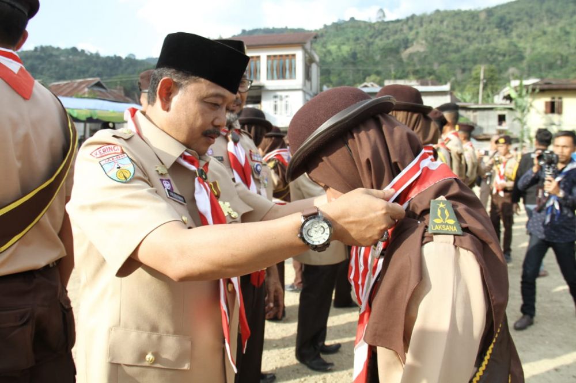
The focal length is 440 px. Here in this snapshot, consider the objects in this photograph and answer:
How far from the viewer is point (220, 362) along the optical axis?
185 centimetres

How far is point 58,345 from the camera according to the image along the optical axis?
2002 millimetres

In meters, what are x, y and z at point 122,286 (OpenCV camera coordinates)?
(-0.63, 0.36, 1.67)

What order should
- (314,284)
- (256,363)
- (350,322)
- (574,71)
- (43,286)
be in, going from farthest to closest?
1. (574,71)
2. (350,322)
3. (314,284)
4. (256,363)
5. (43,286)

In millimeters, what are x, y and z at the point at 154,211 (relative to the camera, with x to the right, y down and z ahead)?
(-435, 66, 1419)

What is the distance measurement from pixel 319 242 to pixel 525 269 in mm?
4717

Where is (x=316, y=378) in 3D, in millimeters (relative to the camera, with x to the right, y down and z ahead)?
(261, 1718, 4000)

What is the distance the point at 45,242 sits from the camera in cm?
203

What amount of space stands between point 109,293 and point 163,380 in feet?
1.31

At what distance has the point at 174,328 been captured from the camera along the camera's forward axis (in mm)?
1710

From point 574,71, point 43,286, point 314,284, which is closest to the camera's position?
point 43,286

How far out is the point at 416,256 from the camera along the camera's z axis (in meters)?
1.33

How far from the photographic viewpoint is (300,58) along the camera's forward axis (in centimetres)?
3788

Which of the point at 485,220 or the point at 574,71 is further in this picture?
the point at 574,71

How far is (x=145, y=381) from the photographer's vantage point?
5.51 feet

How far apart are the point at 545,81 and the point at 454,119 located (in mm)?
31115

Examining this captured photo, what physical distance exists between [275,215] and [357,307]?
12.8 feet

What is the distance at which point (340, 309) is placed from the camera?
5719 mm

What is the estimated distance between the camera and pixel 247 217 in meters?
2.26

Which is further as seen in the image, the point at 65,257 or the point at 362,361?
the point at 65,257

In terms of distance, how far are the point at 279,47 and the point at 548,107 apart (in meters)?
21.8

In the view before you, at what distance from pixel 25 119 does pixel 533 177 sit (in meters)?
5.70

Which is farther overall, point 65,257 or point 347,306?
point 347,306
